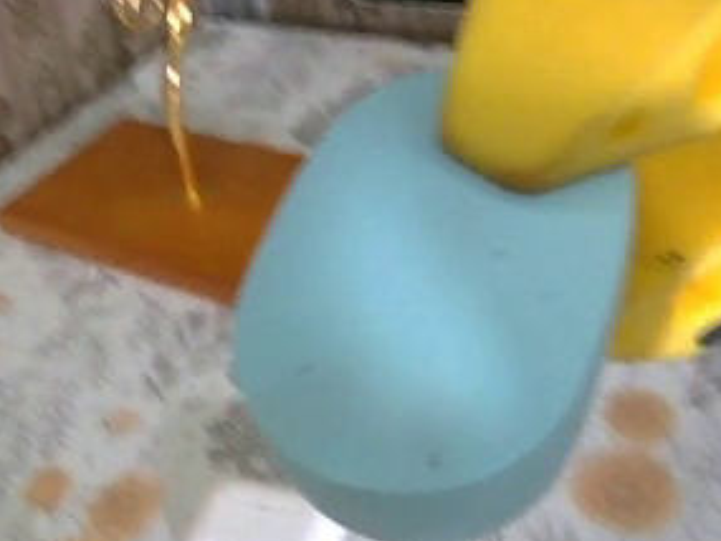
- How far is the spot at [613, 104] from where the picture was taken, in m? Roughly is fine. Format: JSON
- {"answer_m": 0.11}
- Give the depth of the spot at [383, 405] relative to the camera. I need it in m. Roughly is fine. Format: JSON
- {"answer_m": 0.10}
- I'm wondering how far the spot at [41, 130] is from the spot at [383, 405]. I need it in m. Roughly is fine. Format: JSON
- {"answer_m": 0.66}
